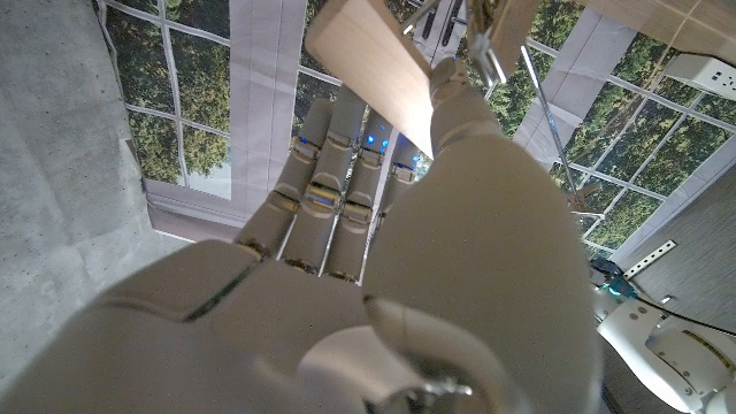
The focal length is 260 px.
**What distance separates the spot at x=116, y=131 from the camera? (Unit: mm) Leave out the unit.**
685

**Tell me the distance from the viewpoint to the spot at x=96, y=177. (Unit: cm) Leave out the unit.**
69.0

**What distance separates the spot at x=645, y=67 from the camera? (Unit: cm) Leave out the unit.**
61.0

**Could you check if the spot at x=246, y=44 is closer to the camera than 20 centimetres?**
No.

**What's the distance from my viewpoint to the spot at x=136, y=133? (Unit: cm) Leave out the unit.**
67.8

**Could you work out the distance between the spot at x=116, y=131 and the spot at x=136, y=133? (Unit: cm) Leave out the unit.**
6.1

